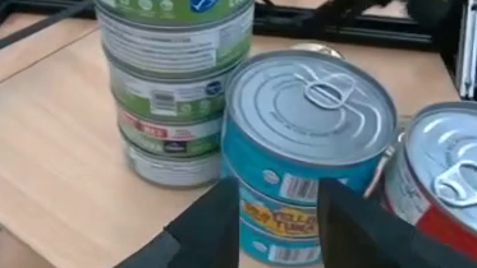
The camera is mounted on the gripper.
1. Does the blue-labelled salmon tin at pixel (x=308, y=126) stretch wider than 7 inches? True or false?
false
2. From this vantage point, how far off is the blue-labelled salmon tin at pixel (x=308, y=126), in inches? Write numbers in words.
eight inches
